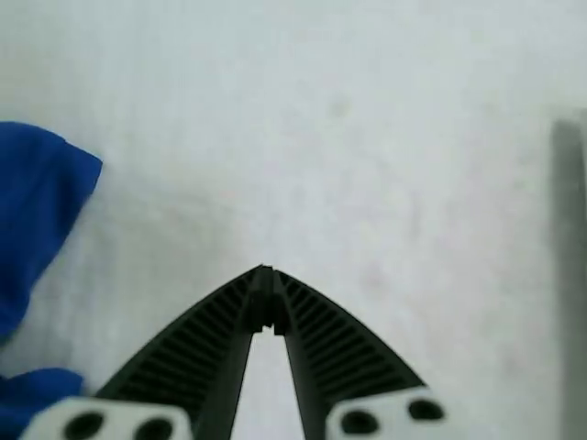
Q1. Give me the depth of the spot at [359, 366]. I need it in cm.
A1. Roughly 9cm

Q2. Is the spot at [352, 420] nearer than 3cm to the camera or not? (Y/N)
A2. N

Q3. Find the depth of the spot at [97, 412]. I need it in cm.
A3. Roughly 7cm

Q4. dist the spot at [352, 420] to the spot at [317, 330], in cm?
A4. Roughly 3cm

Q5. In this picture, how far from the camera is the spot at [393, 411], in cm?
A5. Roughly 7cm

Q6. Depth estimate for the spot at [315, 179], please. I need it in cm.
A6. Roughly 18cm

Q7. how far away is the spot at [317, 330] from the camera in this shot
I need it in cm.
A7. Roughly 10cm

